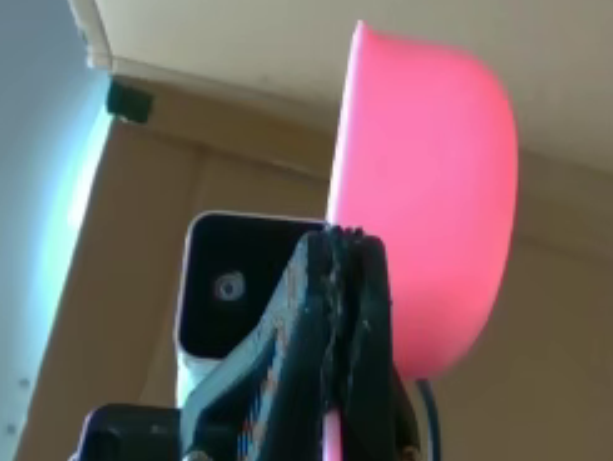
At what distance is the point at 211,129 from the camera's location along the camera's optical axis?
3.473 feet

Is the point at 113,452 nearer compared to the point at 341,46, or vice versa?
the point at 113,452

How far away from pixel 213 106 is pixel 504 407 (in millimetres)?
525

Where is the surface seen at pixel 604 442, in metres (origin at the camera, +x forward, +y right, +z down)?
(0.993, 0.356, 0.254)

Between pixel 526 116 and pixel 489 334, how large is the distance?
269 millimetres

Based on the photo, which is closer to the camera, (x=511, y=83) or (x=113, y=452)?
(x=113, y=452)

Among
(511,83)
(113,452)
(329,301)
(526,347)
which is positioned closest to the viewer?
(329,301)

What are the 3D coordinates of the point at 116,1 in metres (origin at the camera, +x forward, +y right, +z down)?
(0.877, -0.209, -0.251)

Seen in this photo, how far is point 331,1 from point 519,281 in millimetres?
444

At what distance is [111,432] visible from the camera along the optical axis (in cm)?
17.3

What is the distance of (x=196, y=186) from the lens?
3.457ft

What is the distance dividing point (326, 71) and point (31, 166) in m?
1.475

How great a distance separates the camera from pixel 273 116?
106.3cm

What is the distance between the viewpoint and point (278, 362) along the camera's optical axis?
0.352 feet

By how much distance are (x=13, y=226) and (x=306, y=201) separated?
1.365 meters

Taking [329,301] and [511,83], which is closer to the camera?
[329,301]

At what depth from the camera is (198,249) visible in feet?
0.693

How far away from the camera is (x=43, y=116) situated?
2196 millimetres

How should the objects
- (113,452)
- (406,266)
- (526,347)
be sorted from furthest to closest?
(526,347) > (113,452) > (406,266)

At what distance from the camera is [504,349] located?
1.009m

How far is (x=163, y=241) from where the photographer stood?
1043mm

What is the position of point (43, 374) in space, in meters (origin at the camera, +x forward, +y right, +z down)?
(1.019, -0.336, 0.184)

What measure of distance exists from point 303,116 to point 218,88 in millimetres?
117
